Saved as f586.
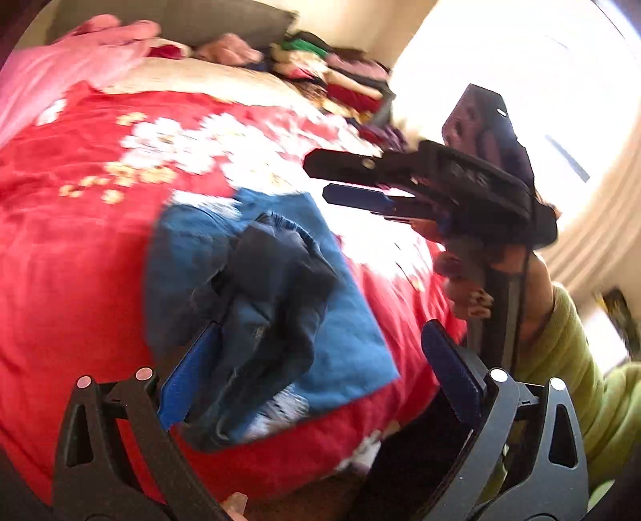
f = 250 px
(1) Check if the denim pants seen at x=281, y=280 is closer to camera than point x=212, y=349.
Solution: No.
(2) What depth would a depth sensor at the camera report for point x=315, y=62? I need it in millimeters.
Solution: 1388
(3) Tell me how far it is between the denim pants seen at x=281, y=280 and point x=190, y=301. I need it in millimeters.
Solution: 56
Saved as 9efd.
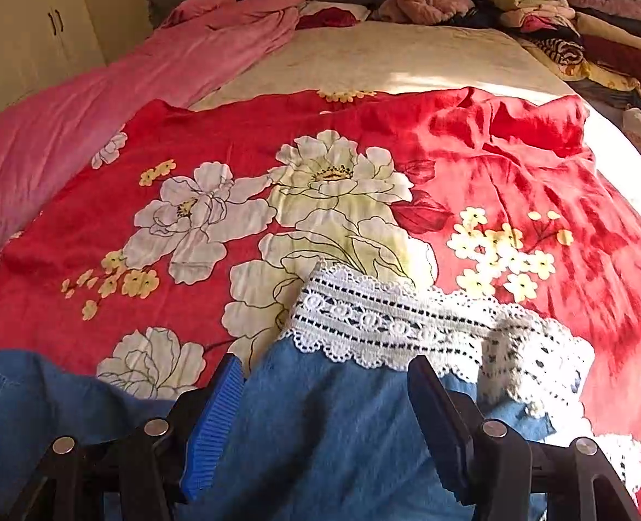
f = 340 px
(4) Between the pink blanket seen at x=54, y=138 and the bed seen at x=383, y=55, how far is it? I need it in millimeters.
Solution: 792
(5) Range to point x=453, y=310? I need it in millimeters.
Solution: 210
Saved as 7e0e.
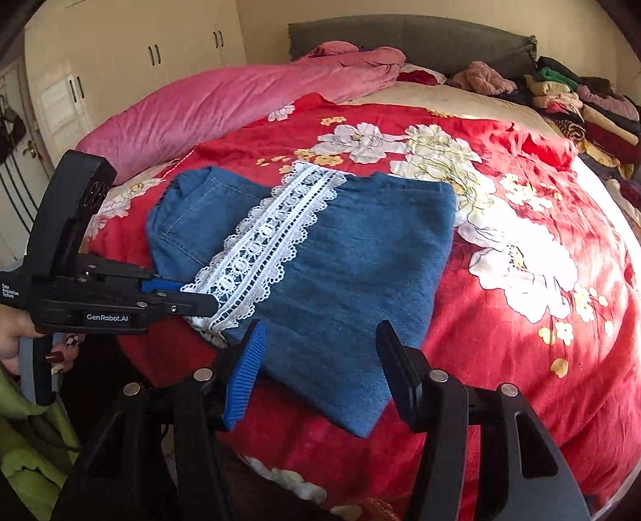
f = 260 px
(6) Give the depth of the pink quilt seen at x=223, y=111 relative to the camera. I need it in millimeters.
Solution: 559
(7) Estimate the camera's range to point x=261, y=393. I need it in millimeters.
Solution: 162
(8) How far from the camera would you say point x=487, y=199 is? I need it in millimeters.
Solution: 268
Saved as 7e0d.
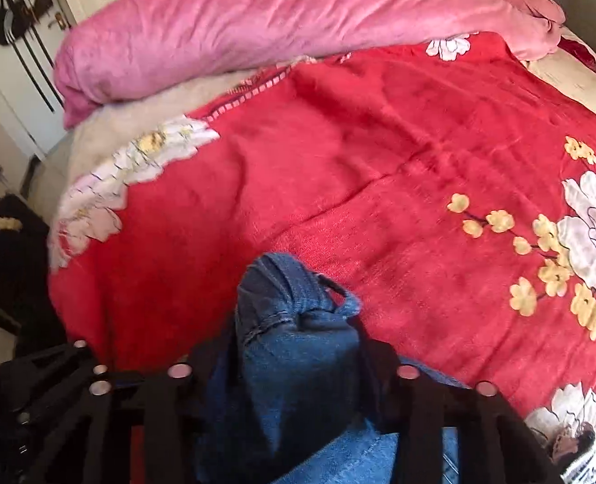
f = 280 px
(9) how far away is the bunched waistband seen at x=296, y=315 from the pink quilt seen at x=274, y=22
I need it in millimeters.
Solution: 363
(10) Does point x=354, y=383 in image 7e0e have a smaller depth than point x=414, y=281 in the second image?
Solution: Yes.
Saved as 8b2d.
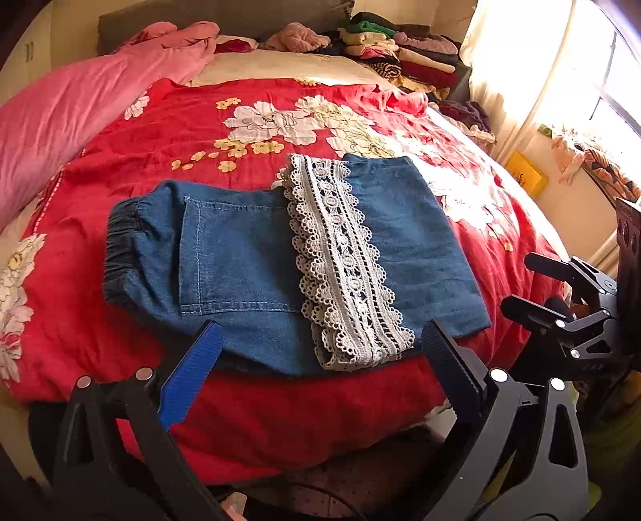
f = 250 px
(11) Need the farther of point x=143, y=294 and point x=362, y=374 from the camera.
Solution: point x=362, y=374
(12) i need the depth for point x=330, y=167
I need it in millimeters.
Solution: 249
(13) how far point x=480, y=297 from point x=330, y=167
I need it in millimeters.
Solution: 213
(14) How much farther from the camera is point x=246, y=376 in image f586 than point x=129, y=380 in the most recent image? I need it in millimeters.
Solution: 58
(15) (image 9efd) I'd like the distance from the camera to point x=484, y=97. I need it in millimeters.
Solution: 349
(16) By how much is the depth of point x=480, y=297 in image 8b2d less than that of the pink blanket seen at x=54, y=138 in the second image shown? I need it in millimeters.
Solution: 221
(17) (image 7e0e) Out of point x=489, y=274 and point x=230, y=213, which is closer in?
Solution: point x=489, y=274
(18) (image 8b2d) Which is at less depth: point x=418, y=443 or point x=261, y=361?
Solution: point x=261, y=361
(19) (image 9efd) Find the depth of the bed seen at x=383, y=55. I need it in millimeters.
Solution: 766
